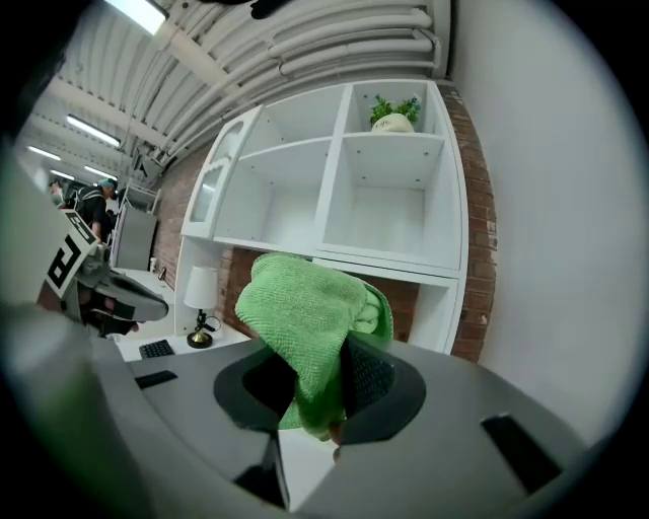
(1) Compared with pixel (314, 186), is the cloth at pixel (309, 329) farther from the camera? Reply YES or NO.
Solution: NO
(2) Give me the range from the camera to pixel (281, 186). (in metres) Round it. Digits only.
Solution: 0.66
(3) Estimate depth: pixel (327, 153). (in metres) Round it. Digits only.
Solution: 0.42
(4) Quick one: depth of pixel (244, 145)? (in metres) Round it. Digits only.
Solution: 0.50
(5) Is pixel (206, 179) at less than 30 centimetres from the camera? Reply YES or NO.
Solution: NO
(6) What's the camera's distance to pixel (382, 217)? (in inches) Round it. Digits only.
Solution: 20
